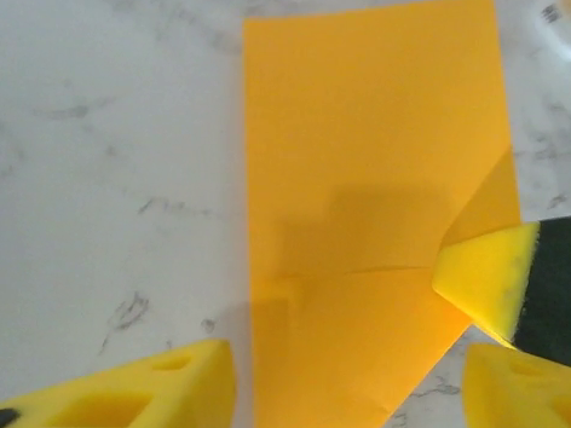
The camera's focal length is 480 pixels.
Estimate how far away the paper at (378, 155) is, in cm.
18.5
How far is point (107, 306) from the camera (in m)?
0.157
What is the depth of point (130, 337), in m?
0.158
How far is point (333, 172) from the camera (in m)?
0.179
